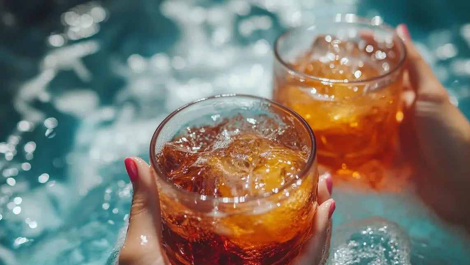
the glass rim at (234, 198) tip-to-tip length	8 cm
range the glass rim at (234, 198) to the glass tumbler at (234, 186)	2 cm
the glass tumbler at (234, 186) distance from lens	38 cm
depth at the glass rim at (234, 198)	36 cm
